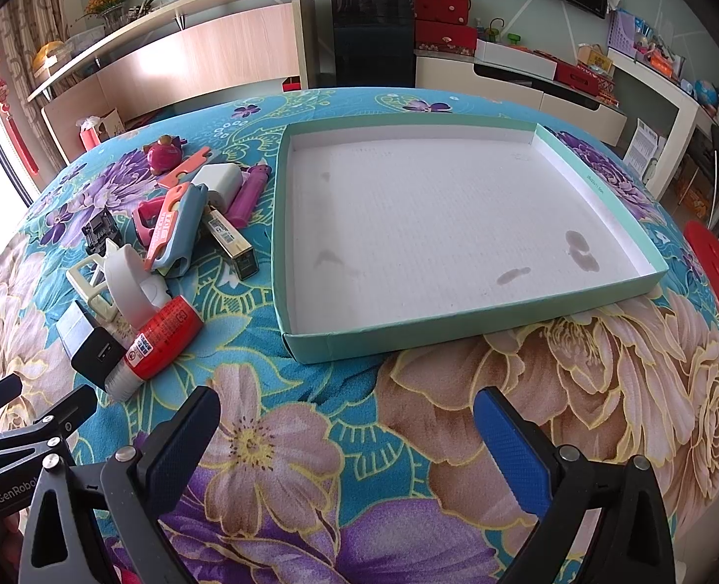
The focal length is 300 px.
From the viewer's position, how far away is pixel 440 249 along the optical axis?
194 millimetres

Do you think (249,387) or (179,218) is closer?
(249,387)

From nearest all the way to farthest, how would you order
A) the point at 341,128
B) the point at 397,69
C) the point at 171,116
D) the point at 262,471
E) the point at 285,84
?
the point at 262,471, the point at 341,128, the point at 397,69, the point at 285,84, the point at 171,116

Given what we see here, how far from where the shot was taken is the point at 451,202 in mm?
223

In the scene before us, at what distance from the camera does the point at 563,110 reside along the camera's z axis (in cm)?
108.9

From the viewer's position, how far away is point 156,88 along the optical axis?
3.442 feet

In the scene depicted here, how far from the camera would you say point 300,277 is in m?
0.182

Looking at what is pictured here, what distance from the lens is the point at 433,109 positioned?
13.32 inches

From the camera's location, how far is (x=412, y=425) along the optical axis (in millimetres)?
130

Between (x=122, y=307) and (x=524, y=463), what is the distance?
0.202 m

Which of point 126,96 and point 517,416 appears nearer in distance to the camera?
point 517,416

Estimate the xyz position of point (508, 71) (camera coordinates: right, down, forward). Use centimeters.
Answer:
(69.8, -101.8, 99.8)

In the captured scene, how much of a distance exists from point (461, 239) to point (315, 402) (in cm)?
14.2

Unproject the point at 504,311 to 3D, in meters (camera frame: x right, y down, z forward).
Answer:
(0.072, 0.009, 0.137)

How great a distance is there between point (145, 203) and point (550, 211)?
14.39 inches

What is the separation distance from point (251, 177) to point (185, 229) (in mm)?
94

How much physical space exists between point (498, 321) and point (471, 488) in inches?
3.31

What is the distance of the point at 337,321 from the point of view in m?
0.164

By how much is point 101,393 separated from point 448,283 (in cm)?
23.5

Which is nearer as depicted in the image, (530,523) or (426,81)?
(530,523)

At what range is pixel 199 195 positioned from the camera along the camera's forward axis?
18.9 cm

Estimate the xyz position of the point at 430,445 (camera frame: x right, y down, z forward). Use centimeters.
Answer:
(3.3, 7.0, 12.4)

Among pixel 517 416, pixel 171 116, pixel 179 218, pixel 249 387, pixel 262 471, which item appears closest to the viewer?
pixel 517 416
